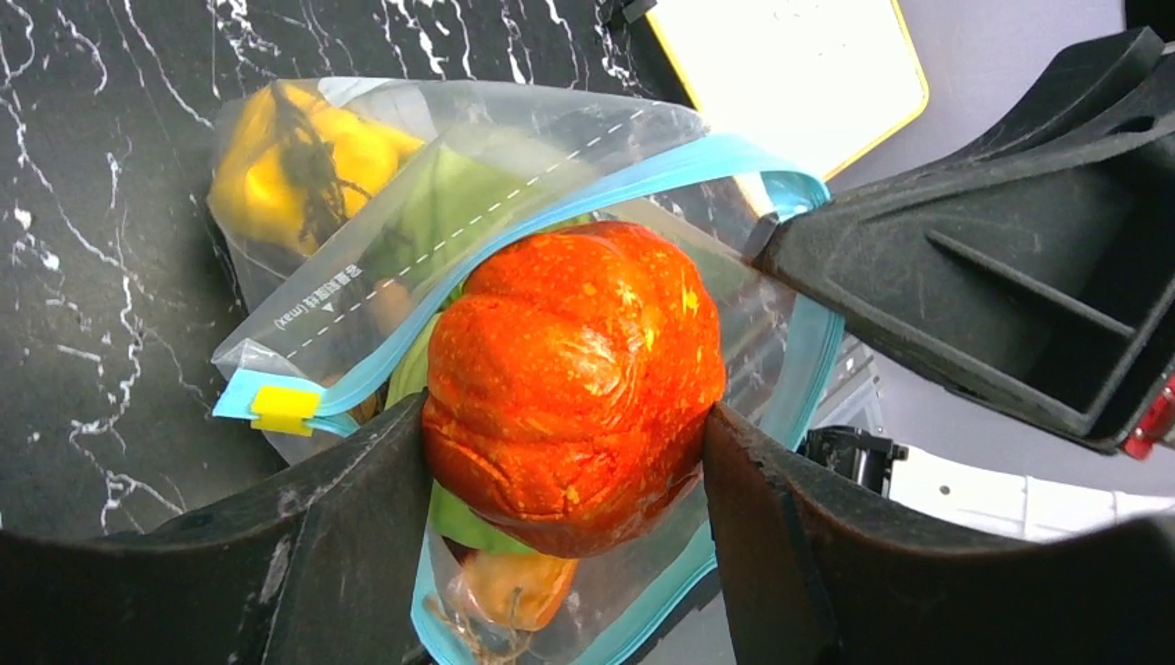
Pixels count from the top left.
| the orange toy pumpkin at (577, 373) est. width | 65 millimeters |
